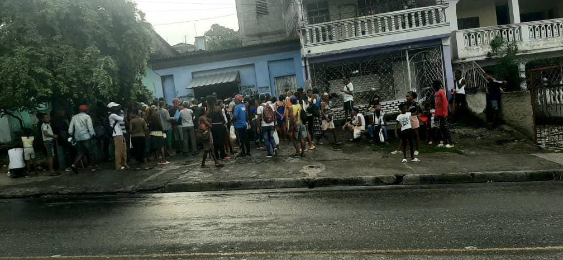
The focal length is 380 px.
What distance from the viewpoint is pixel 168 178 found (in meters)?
8.30

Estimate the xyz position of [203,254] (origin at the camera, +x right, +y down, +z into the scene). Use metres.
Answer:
(-0.82, 1.30, 4.00)

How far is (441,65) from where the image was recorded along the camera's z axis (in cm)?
1477

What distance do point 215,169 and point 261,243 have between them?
5046 millimetres

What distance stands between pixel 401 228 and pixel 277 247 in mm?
1518

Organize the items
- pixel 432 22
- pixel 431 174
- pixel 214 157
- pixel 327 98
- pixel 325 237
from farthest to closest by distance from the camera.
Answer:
pixel 432 22, pixel 327 98, pixel 214 157, pixel 431 174, pixel 325 237

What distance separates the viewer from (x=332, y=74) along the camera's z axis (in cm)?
1553

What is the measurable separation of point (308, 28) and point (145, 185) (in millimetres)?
9192

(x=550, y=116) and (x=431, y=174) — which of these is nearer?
(x=431, y=174)

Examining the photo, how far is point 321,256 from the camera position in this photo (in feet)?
12.3

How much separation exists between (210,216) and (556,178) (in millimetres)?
6539

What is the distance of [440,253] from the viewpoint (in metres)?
3.73

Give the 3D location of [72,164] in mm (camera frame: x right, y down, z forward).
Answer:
(-5380, 891, 9852)

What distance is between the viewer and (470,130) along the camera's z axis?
38.3 ft

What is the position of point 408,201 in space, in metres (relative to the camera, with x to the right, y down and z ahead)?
(1.92, 1.08, 5.77)

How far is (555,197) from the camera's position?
5.72 m

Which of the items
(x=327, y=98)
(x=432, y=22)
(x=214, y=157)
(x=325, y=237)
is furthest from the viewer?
(x=432, y=22)

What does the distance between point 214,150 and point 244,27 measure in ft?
46.1

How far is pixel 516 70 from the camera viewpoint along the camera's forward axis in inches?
570

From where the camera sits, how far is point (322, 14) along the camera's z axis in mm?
16828

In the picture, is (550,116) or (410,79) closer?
(550,116)

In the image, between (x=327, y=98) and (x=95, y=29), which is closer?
(x=95, y=29)

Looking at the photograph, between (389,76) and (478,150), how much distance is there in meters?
6.26
